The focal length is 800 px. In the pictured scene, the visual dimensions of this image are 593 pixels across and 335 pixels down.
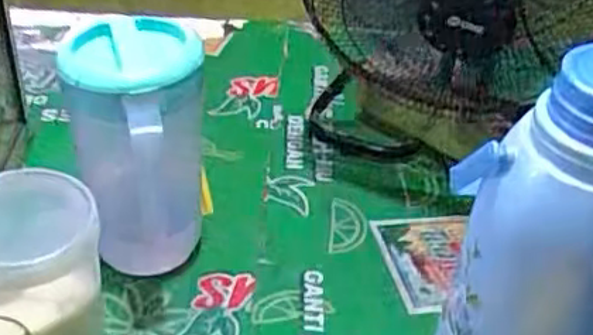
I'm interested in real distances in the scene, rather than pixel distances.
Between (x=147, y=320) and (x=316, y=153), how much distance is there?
319 mm

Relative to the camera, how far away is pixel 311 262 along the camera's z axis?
2.705 feet

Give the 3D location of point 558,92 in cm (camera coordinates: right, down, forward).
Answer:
(14.7, -4.2, 46.0)

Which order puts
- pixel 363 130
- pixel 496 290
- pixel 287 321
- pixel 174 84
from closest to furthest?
pixel 496 290
pixel 174 84
pixel 287 321
pixel 363 130

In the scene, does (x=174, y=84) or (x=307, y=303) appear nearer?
(x=174, y=84)

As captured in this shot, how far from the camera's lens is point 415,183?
94.5 cm

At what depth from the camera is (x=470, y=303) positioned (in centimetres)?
54.6

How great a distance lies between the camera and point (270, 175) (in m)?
0.921

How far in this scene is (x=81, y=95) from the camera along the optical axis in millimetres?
668

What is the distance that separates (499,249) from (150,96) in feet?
1.057

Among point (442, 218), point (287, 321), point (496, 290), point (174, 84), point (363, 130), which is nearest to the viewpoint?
point (496, 290)

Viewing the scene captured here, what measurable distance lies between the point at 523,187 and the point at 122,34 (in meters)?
0.395

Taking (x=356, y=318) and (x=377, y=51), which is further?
(x=377, y=51)

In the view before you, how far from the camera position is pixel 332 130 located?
1001mm

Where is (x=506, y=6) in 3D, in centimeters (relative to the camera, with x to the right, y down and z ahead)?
(21.3, -16.4, 82.8)

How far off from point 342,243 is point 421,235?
88 millimetres

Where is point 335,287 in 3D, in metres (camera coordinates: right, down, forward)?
(0.038, 0.119, 0.800)

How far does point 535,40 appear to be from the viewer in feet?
2.761

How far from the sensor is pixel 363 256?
0.843m

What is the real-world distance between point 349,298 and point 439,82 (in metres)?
0.277

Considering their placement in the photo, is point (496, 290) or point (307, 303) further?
point (307, 303)

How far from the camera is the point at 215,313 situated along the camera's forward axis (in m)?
0.753

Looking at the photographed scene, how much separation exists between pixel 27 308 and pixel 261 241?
0.272 m
